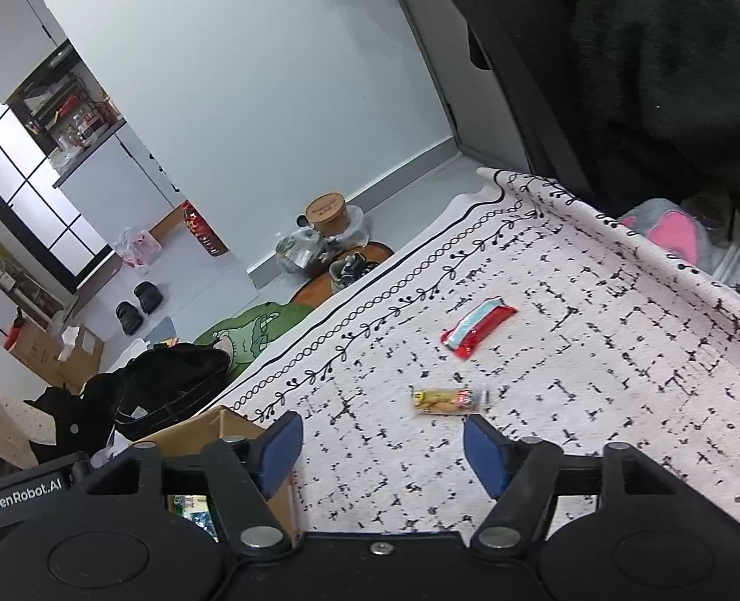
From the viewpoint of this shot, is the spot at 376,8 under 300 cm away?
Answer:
yes
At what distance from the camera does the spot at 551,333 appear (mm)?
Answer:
327 mm
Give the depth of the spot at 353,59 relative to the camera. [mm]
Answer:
1151 mm
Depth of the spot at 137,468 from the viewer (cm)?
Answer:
7.6 cm
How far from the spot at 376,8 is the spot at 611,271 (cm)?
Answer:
119.7 cm
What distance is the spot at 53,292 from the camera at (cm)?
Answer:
247.2 cm
